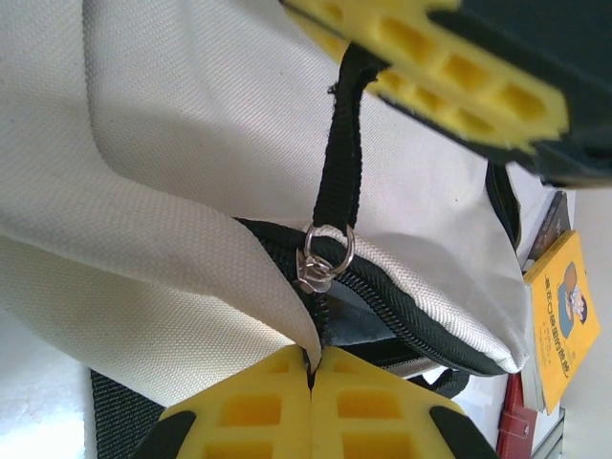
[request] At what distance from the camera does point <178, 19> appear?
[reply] approximately 0.109 m
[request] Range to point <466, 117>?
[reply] approximately 0.082 m
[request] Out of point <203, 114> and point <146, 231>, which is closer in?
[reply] point <146, 231>
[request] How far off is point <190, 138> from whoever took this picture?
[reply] approximately 0.115 m
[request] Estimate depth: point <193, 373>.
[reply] approximately 0.110 m
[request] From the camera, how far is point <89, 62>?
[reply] approximately 0.097 m
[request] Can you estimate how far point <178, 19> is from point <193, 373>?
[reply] approximately 0.104 m
